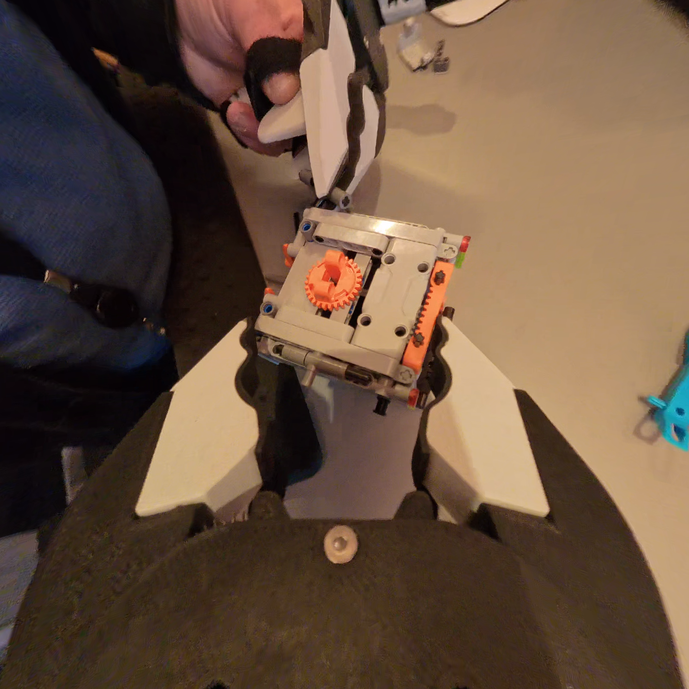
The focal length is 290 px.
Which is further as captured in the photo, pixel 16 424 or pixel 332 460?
pixel 332 460

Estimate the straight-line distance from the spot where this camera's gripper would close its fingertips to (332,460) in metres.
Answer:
0.124

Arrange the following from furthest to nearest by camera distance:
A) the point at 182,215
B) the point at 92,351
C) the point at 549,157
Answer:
the point at 182,215, the point at 549,157, the point at 92,351

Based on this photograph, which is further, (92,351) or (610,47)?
(610,47)

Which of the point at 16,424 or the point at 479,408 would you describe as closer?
the point at 479,408

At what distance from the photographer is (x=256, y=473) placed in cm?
7.0

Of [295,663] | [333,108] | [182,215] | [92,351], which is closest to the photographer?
[295,663]

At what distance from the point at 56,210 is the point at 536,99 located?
37.5 cm

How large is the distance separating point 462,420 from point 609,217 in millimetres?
246

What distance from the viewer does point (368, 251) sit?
14.5 centimetres

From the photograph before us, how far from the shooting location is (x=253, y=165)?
318mm

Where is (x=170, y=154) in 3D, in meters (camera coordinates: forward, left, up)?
(0.326, 0.195, 0.214)

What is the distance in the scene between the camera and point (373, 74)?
190mm

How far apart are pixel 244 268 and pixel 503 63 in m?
0.312

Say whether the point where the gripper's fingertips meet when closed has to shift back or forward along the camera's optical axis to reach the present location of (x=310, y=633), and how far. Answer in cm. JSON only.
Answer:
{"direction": "back", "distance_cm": 11.2}

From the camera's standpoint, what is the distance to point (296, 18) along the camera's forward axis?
0.558 feet

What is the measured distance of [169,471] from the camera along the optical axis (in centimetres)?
6.4

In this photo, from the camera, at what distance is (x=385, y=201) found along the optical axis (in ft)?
0.877

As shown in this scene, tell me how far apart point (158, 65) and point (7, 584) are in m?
1.104

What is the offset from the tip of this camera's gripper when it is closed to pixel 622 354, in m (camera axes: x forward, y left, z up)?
(0.041, -0.185, -0.021)

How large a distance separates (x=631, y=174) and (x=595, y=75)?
106 millimetres

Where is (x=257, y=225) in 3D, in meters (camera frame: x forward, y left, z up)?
(0.296, 0.089, 0.122)

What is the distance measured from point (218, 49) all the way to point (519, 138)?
0.793ft

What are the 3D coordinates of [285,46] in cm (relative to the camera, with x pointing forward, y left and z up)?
(15.3, 3.1, 15.7)

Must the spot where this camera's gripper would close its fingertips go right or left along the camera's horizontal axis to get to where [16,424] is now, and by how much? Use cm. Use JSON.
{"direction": "left", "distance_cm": 17.1}

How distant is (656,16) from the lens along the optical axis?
249mm

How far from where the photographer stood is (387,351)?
0.417 feet
